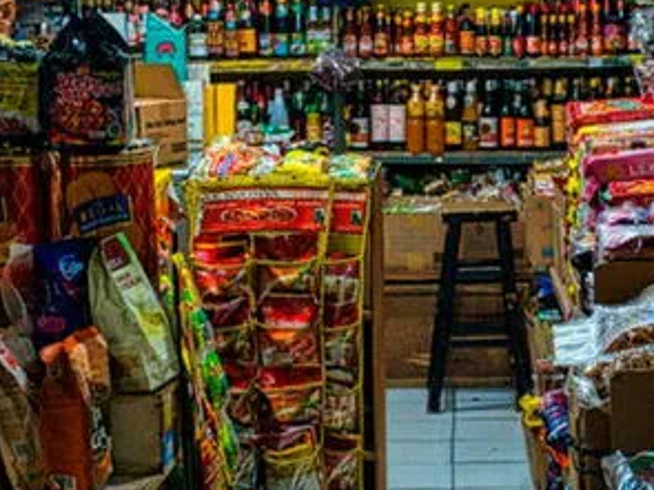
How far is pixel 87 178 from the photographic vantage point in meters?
1.90

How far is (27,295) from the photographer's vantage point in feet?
6.15

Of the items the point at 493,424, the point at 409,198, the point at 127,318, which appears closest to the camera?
the point at 127,318

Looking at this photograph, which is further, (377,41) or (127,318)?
(377,41)

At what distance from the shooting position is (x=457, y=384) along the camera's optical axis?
6.20 metres

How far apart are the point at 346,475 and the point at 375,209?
0.74 metres

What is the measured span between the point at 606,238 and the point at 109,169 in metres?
1.44

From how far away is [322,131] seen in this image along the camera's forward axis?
749 cm

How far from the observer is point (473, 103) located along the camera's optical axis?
7.25 metres

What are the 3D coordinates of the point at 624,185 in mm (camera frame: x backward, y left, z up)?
(-3480, -771, 154)

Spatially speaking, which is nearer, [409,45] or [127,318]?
[127,318]

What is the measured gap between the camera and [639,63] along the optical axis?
233 inches

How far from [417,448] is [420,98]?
8.16ft

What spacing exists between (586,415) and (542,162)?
15.7 feet

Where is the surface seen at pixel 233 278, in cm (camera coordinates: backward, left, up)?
(-362, 24, -9)

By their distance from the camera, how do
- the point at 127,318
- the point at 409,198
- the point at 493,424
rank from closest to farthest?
the point at 127,318 → the point at 493,424 → the point at 409,198

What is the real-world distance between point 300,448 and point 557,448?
98 centimetres

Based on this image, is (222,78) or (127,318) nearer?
(127,318)

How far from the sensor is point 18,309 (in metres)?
1.86

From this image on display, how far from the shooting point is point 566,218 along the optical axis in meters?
4.38

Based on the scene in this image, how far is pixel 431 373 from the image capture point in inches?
231

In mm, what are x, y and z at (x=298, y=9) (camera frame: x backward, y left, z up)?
(-7365, 157, 1276)

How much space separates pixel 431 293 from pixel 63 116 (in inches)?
177
